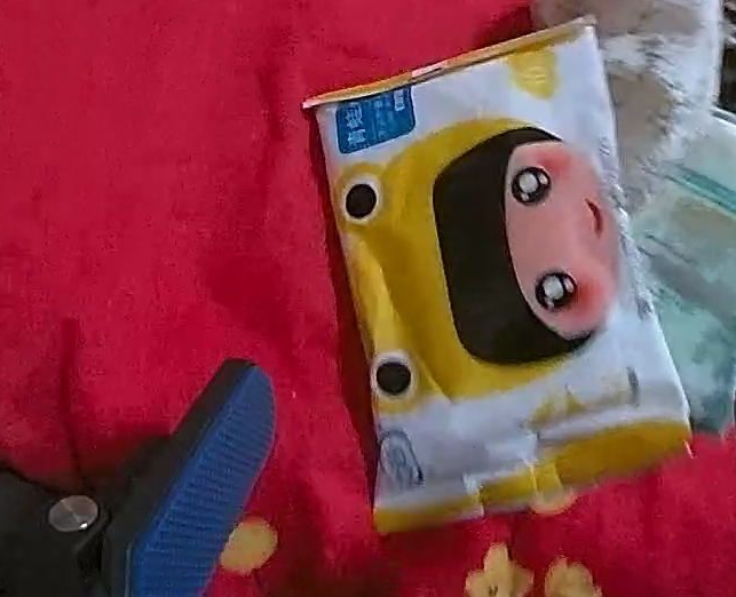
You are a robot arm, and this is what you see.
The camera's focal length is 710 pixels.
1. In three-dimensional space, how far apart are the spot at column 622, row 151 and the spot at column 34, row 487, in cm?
Roughly 16.4 cm.
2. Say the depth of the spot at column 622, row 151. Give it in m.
0.146 m from the camera.
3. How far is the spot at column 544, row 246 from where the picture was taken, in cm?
Estimated at 14.6 cm.
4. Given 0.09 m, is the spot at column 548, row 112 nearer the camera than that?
no
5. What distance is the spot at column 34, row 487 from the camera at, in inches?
6.3 in from the camera.
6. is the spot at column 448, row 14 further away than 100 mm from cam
yes
